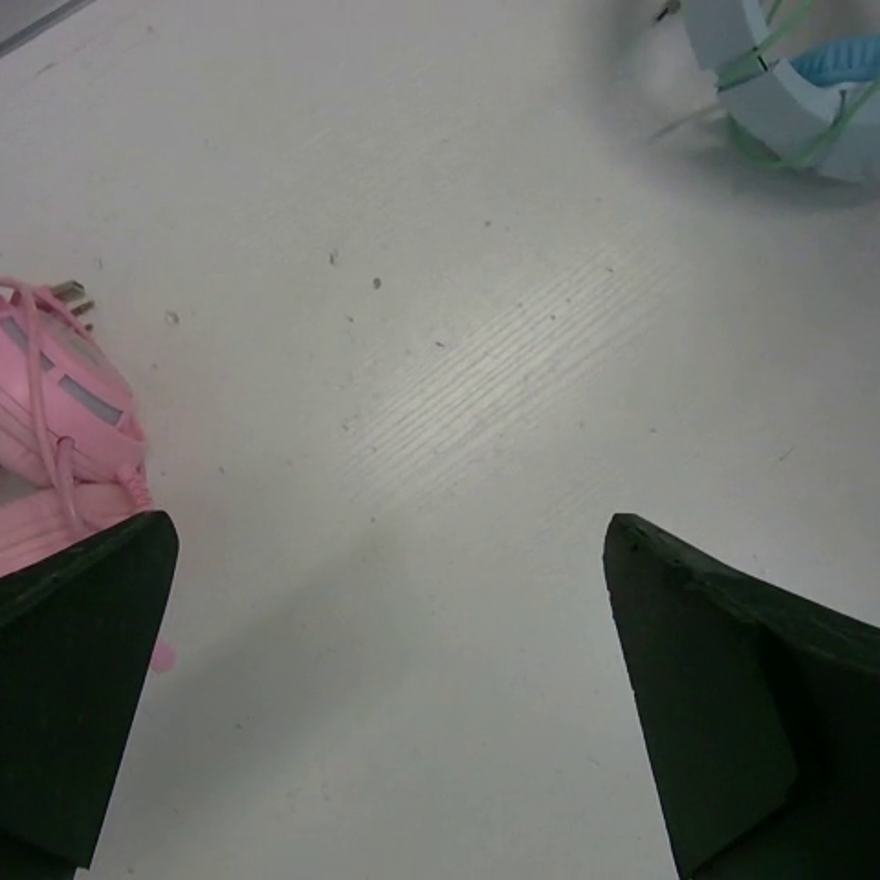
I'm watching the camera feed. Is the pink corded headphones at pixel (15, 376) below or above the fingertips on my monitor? above
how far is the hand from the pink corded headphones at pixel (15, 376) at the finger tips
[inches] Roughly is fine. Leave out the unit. 7
